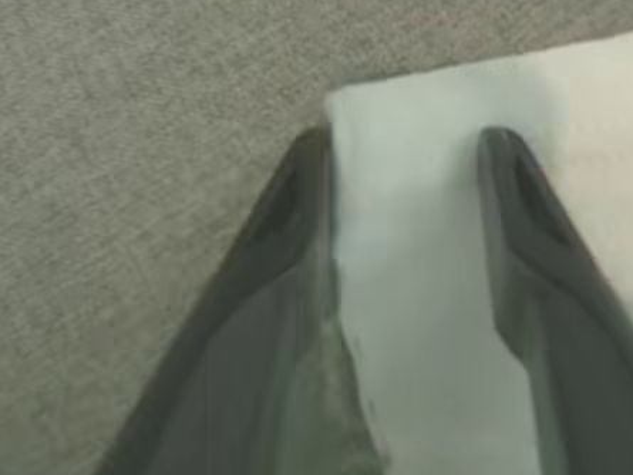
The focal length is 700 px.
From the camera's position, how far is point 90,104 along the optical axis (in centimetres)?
10.7

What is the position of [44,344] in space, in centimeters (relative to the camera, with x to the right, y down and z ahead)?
(-3.9, 1.5, 10.7)

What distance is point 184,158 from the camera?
0.341 ft

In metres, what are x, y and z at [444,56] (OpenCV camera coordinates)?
(0.019, -0.027, 0.098)

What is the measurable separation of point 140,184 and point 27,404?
0.04m

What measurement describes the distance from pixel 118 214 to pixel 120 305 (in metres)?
0.01

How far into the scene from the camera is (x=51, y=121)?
0.355 feet

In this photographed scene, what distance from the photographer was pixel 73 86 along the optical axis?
10.8 cm

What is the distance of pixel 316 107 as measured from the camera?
101 mm

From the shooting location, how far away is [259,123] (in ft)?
0.34

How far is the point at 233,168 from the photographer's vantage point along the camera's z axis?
0.10m

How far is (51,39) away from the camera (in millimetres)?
109

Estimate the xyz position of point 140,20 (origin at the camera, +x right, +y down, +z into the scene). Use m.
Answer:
(-0.028, -0.034, 0.106)

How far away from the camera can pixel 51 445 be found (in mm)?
107
